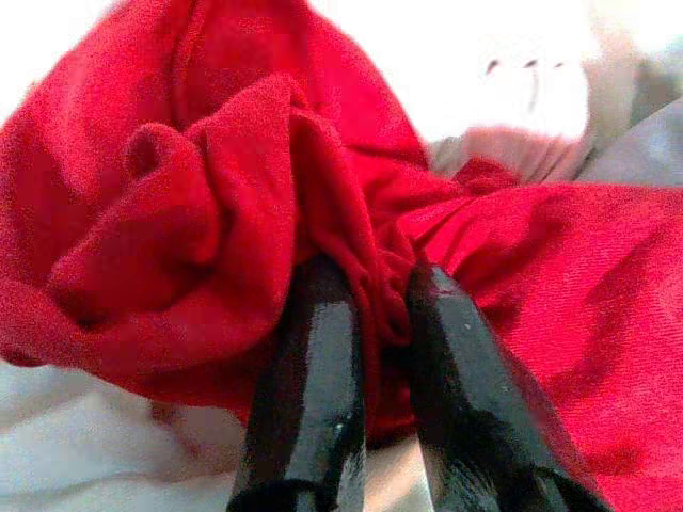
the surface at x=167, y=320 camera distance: 6.7 centimetres
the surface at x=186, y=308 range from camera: 6.8 centimetres
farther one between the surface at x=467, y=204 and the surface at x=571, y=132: the surface at x=571, y=132
